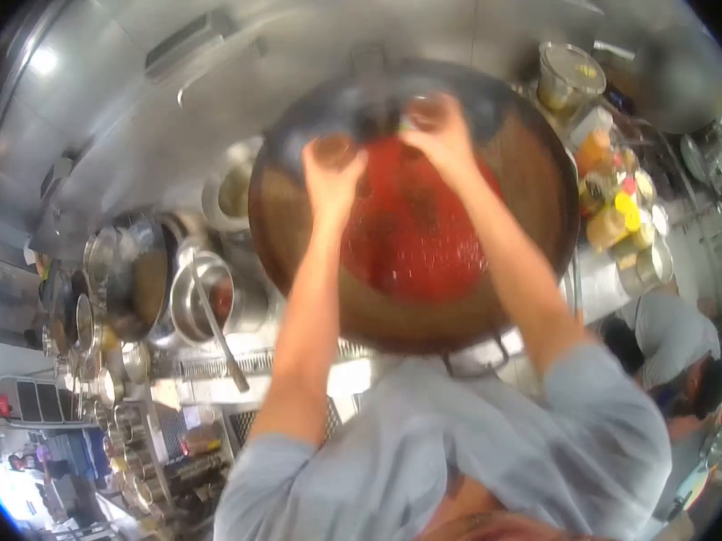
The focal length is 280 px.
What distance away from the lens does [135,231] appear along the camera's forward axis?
2.474ft

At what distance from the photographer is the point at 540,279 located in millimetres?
296

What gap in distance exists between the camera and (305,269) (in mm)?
368

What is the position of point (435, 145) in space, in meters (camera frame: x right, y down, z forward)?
(0.099, -0.164, 0.330)

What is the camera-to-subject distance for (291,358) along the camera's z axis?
1.058 feet

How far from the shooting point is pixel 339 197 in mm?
368

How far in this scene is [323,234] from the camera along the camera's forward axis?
368mm

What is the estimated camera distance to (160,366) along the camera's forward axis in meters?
0.835

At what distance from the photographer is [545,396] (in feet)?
0.662

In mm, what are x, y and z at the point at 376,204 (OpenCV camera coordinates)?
(35, -148, 613)

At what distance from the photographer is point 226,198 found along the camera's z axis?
83.4 cm

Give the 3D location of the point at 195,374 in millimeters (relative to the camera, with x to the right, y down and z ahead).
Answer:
(-596, 373, 818)

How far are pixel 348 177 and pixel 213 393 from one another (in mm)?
790

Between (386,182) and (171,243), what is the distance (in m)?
0.715
